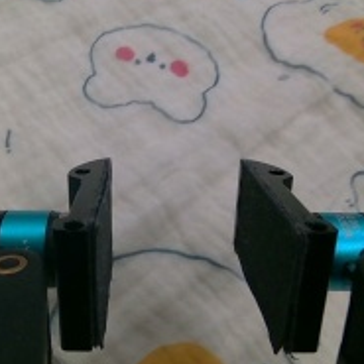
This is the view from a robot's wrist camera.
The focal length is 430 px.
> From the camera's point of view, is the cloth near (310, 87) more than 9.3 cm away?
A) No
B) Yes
B
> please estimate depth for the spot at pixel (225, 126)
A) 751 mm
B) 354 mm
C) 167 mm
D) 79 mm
C
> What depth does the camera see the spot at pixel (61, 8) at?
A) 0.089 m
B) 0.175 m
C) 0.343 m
B
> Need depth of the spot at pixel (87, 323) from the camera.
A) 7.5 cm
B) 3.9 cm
A
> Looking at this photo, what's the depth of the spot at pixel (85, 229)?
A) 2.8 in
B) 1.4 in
A
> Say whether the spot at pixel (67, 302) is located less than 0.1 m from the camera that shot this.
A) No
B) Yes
B
